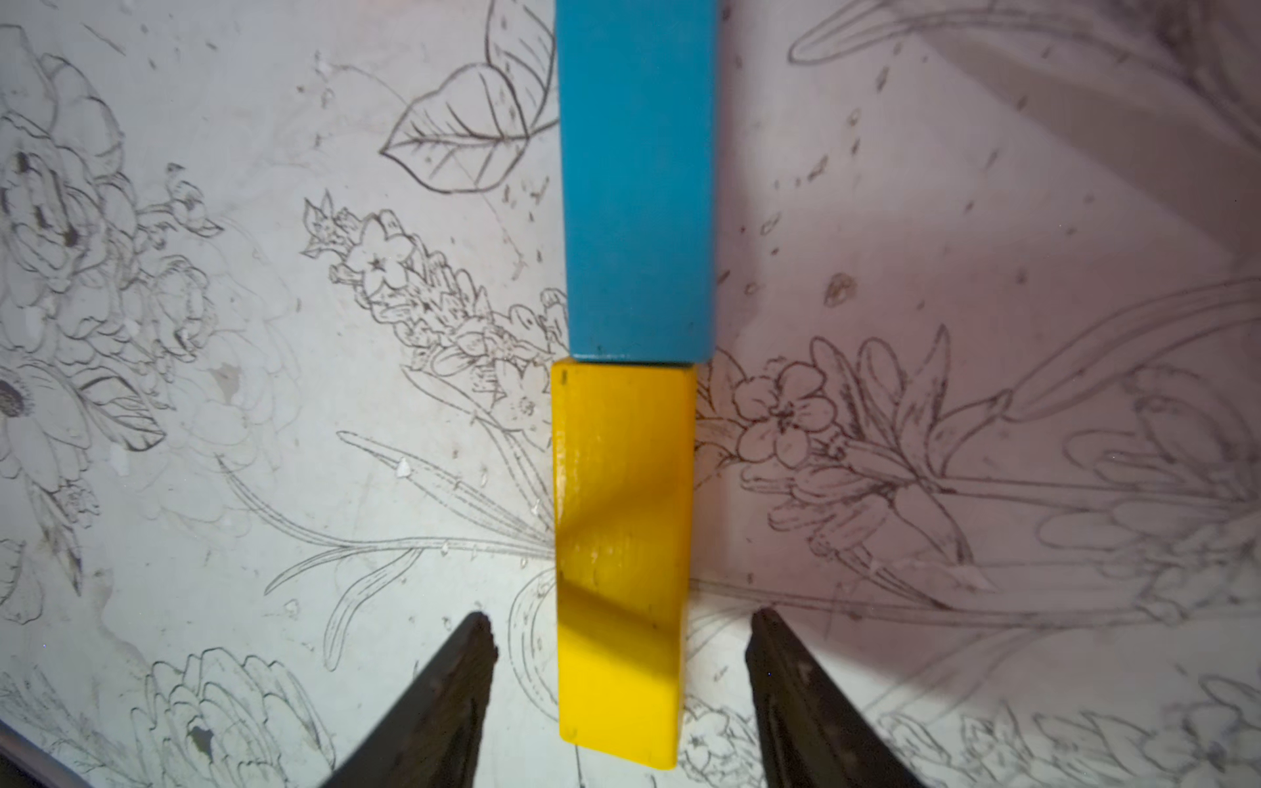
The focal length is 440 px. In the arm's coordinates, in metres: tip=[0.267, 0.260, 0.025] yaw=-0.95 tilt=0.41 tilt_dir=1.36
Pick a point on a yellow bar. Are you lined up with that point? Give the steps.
Yellow bar: pixel (624, 412)
Going straight down, the gripper lands at: (626, 633)
Error right in the image ≈ -0.001 m
Error up in the image ≈ 0.046 m
Image right, in the arm's axes = (cos(yaw), sin(yaw)) = (cos(-0.95), sin(-0.95)) = (0.582, -0.813)
Image up, in the arm's axes = (-sin(yaw), cos(yaw)) = (0.813, 0.582)
Move = error right · image right + error up · image up = -0.001 · (0.582, -0.813) + 0.046 · (0.813, 0.582) = (0.037, 0.028) m
New position = tip + move = (0.267, 0.260) + (0.037, 0.028) = (0.304, 0.288) m
Length of the move = √(0.037² + 0.028²) = 0.046 m
Lined up (within 0.02 m)? 0.046 ≥ 0.02, so no
